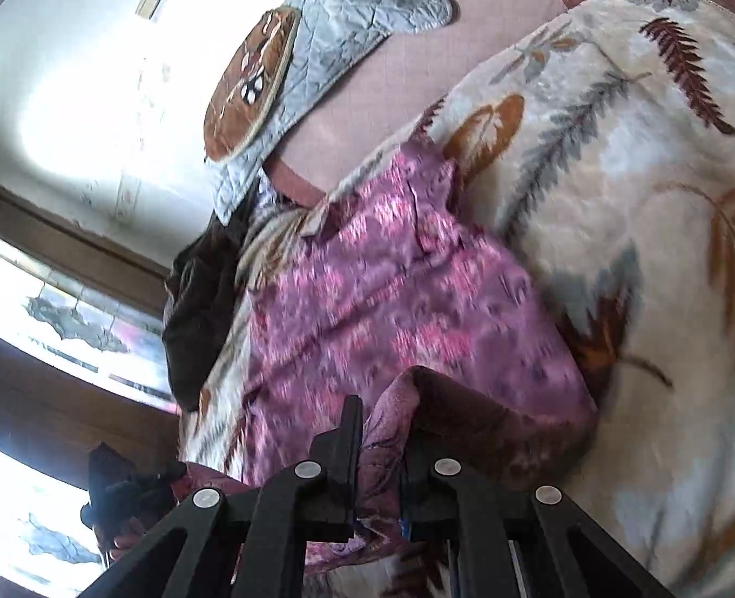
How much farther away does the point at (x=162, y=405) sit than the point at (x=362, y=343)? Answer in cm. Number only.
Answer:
71.2
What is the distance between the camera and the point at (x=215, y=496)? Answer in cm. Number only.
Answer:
6.1
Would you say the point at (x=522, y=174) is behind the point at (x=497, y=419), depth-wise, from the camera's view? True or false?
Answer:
true
